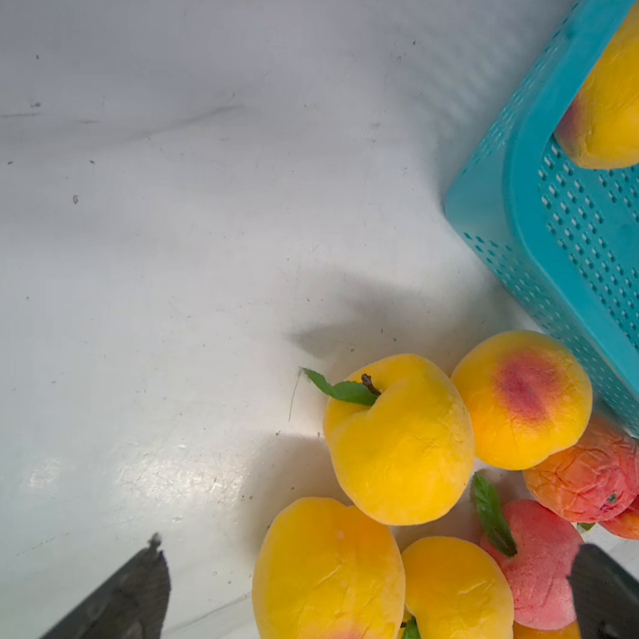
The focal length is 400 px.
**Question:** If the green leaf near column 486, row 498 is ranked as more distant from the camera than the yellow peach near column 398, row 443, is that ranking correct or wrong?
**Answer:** correct

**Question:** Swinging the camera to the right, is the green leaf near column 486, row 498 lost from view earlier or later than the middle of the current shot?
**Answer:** later

